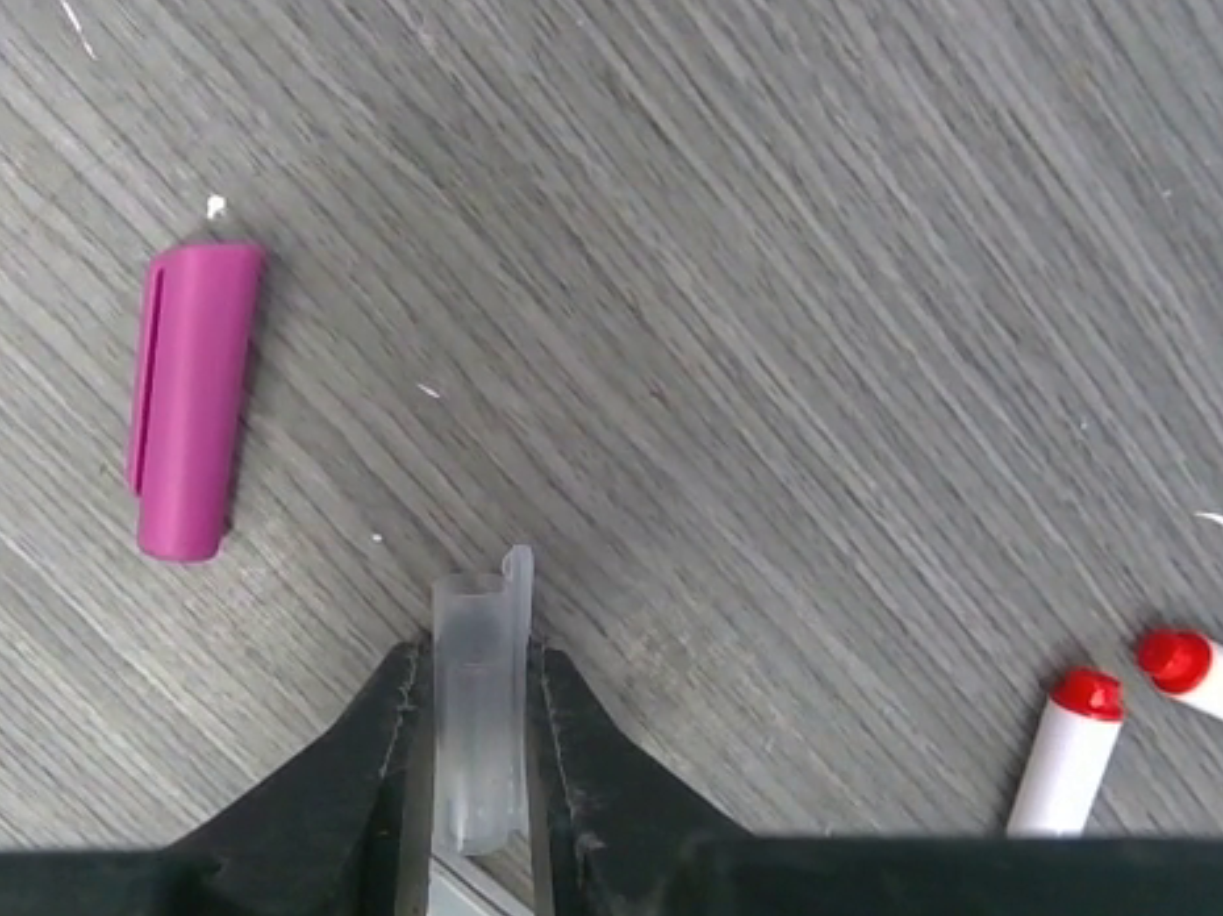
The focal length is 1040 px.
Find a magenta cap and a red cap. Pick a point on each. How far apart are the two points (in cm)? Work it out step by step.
Magenta cap: at (201, 285), depth ≈ 12.7 cm
Red cap: at (1171, 654), depth ≈ 14.9 cm
Difference across the image ≈ 14.3 cm
Depth difference = 14.9 - 12.7 = 2.2 cm
Straight-line distance = sqrt(difference across the image^2 + depth difference^2) = sqrt(14.3^2 + 2.2^2) = 14.5 cm
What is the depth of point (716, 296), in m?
0.14
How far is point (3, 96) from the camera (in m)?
0.13
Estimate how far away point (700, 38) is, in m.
0.13
